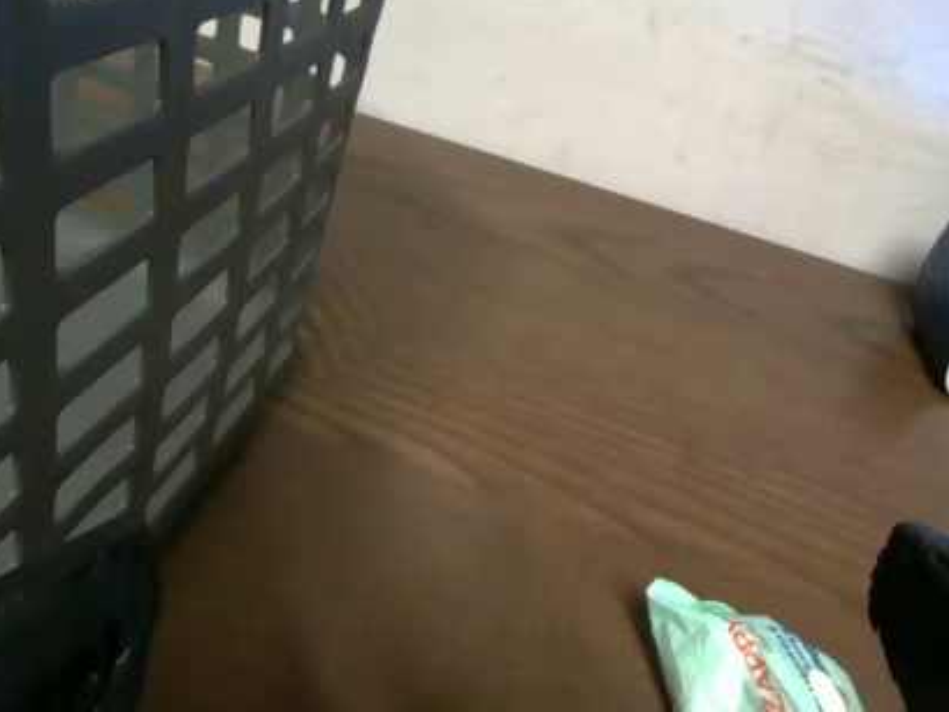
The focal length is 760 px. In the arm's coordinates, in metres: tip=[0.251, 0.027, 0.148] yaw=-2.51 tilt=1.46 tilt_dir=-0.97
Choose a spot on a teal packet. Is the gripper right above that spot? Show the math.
Teal packet: pixel (741, 666)
Spot straight below the gripper: below the picture
Error right in the picture ~ 0.108 m
Error up in the picture ~ 0.075 m
Picture right, in the arm's axes = (cos(yaw), sin(yaw)) = (cos(-2.51), sin(-2.51)) = (-0.807, -0.590)
Picture up, in the arm's axes = (-sin(yaw), cos(yaw)) = (0.590, -0.807)
Move = error right * picture right + error up * picture up = 0.108 * (-0.807, -0.590) + 0.075 * (0.590, -0.807) = (-0.043, -0.124) m
Target = tip + move = (0.251, 0.027) + (-0.043, -0.124) = (0.208, -0.097) m
Length of the move = sqrt((-0.043)**2 + (-0.124)**2) = 0.131 m
Lined up (within 0.02 m)? 0.131 >= 0.02, so no
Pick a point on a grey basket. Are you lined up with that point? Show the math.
Grey basket: pixel (66, 49)
Spot straight below the gripper: below the picture
Error right in the picture ~ -0.075 m
Error up in the picture ~ 0.047 m
Picture right, in the arm's axes = (cos(yaw), sin(yaw)) = (cos(-2.51), sin(-2.51)) = (-0.807, -0.590)
Picture up, in the arm's axes = (-sin(yaw), cos(yaw)) = (0.590, -0.807)
Move = error right * picture right + error up * picture up = -0.075 * (-0.807, -0.590) + 0.047 * (0.590, -0.807) = (0.088, 0.006) m
Target = tip + move = (0.251, 0.027) + (0.088, 0.006) = (0.339, 0.033) m
Length of the move = sqrt(0.088**2 + 0.006**2) = 0.088 m
Lined up (within 0.02 m)? 0.088 >= 0.02, so no
